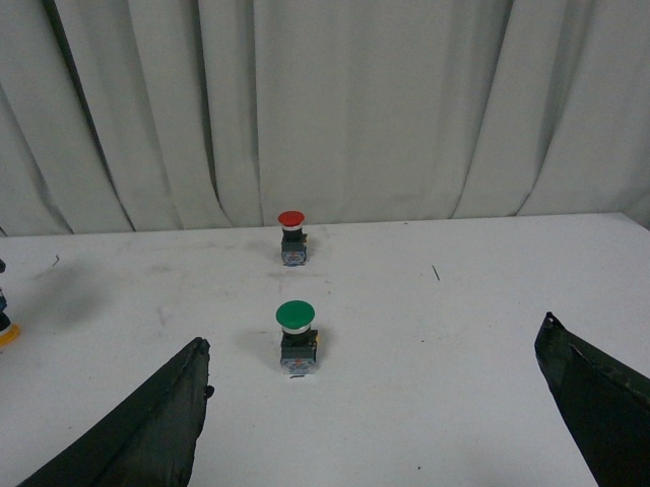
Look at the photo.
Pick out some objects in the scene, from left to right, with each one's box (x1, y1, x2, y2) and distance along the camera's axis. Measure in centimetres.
gray curtain: [0, 0, 650, 235], 57.8 cm
black and orange object: [0, 259, 20, 346], 48.4 cm
green push button: [276, 300, 315, 331], 39.0 cm
red push button: [278, 211, 305, 227], 57.3 cm

